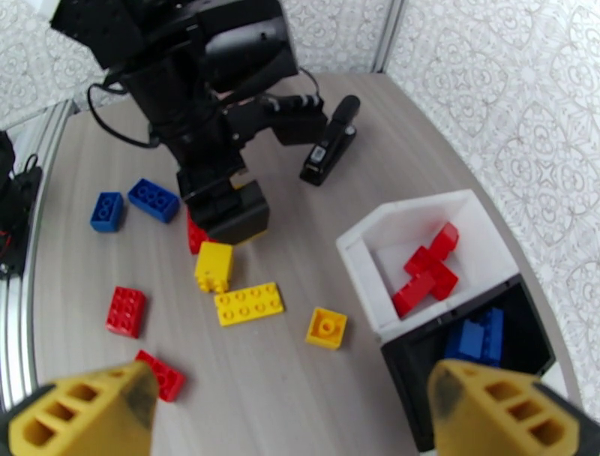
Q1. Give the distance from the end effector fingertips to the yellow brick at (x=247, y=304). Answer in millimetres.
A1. It's 222 millimetres.

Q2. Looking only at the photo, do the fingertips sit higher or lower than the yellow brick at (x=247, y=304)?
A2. The fingertips are lower in the photo.

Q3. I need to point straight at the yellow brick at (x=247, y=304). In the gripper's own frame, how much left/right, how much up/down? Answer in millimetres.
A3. The gripper should go 52 millimetres left and 119 millimetres down.

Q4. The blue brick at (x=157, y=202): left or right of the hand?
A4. Left, no doubt.

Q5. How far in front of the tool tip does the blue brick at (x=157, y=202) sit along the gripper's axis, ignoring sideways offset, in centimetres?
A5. 26.4 centimetres forward.

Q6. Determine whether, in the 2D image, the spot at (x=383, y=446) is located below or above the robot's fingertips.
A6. The spot at (x=383, y=446) appears below the robot's fingertips in the 2D image.

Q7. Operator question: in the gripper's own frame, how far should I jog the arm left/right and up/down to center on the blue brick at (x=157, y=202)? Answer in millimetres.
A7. The in-plane displacement from the gripper axis to the blue brick at (x=157, y=202) amounts to 168 millimetres left and 42 millimetres down.

